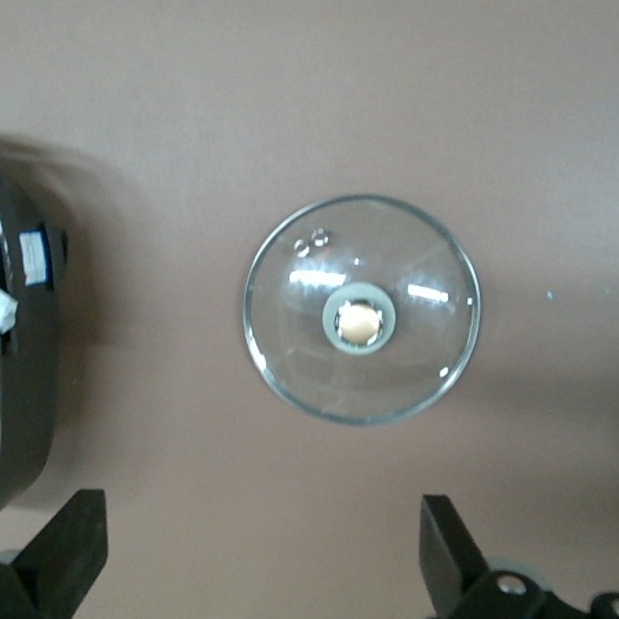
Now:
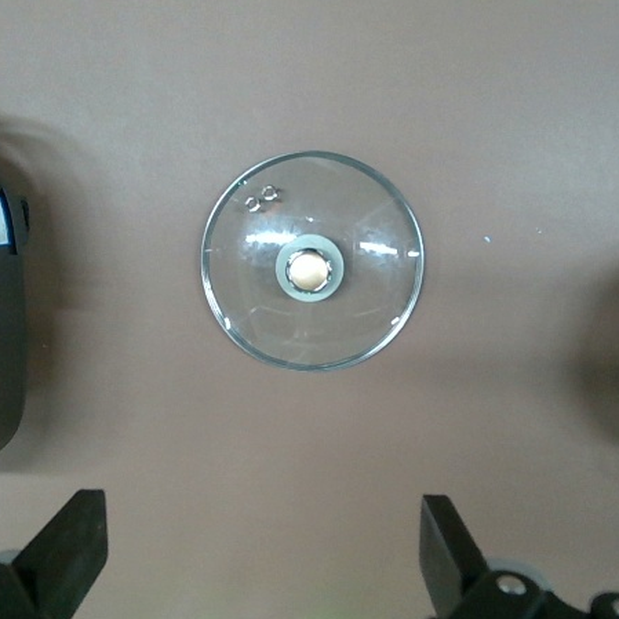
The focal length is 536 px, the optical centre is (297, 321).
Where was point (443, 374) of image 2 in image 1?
[493, 434]
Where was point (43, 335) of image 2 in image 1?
[74, 370]
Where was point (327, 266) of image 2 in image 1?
[378, 318]
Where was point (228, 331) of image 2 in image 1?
[268, 378]
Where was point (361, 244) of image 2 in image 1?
[414, 293]
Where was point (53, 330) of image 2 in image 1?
[85, 365]
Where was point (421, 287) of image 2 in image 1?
[475, 342]
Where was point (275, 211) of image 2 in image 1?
[324, 256]
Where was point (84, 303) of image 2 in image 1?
[119, 340]
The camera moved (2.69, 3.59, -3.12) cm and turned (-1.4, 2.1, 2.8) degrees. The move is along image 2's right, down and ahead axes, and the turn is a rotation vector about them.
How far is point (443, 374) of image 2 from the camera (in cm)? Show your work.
Match in image 1: (493, 434)
Lens distortion: small
With the camera's turn undone = (493, 434) rotated by (1.4, -2.1, -2.8) degrees = (475, 410)
Parallax in y = 410 - 374 = 36 px
Pixels from centre = 410 - 321 = 89 px
Depth = (focal length * move down - pixels from centre * move ahead) / parallax = (536 * 3.59 - 89 * (-3.12)) / 36 = (1924.24 - (-277.68)) / 36 = 2201.92 / 36 = 61.2 cm
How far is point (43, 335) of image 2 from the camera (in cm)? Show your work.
Match in image 1: (74, 370)
Lens distortion: small
With the camera's turn undone = (74, 370) rotated by (1.4, -2.1, -2.8) degrees = (54, 369)
Parallax in y = 369 - 335 = 34 px
Pixels from centre = 369 - 321 = 48 px
Depth = (focal length * move down - pixels from centre * move ahead) / parallax = (536 * 3.59 - 48 * (-3.12)) / 34 = (1924.24 - (-149.76)) / 34 = 2074 / 34 = 61.0 cm
